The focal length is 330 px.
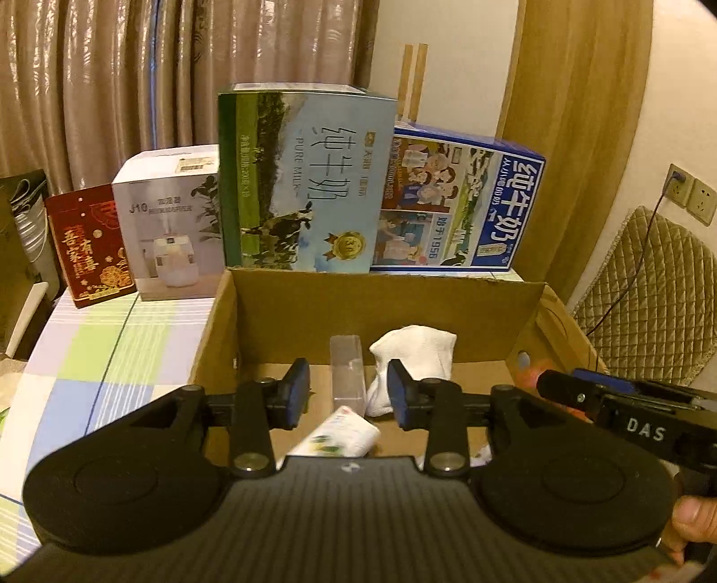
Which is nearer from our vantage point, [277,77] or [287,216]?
[287,216]

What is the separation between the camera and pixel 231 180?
13.91 inches

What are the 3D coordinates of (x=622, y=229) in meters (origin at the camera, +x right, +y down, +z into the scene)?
(0.716, -0.144, 0.657)

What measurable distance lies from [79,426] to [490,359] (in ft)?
1.651

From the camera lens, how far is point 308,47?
1.040 m

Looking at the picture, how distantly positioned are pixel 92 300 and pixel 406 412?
48.8cm

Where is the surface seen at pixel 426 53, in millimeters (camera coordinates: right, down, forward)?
(200, -605, 710)

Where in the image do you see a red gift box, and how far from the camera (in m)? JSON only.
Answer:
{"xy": [89, 245], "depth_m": 0.345}

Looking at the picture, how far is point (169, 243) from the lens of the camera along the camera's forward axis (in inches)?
14.80

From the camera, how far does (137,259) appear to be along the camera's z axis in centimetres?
37.4

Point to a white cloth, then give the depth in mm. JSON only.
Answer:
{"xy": [417, 354], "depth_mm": 313}

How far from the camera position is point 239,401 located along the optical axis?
0.284ft

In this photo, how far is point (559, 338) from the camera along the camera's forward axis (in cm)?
29.6

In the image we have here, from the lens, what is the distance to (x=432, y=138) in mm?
423

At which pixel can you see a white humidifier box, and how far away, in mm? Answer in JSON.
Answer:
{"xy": [172, 224], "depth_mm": 363}

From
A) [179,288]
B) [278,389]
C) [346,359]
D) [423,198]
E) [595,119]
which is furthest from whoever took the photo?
[595,119]

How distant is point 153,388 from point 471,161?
0.517 meters

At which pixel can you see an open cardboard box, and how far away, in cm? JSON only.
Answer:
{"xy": [381, 305], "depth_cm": 32.5}

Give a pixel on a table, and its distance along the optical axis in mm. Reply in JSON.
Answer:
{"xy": [103, 341], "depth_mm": 346}

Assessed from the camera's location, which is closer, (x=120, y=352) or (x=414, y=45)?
(x=120, y=352)

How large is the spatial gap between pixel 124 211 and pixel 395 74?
0.910 meters

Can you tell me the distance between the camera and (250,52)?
96.5 cm

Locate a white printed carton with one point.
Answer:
(341, 437)
